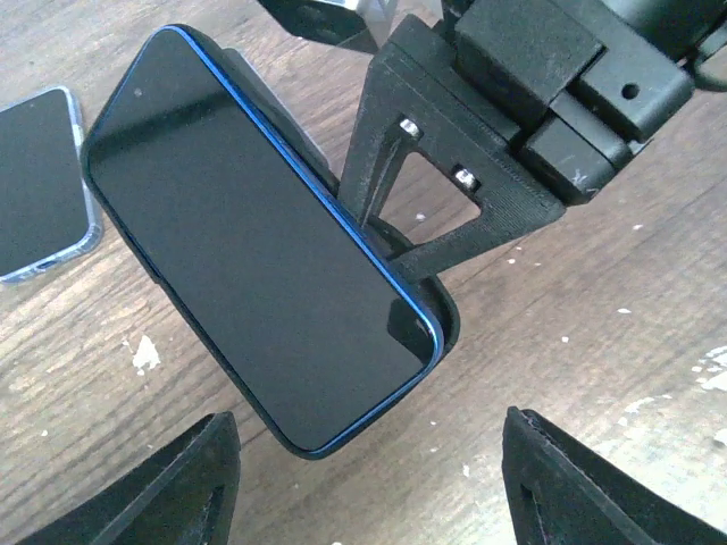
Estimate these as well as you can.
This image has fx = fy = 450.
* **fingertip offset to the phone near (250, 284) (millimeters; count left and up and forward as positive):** [+41, +5, +65]
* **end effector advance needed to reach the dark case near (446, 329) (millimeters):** 53
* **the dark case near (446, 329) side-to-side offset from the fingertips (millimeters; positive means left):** -25
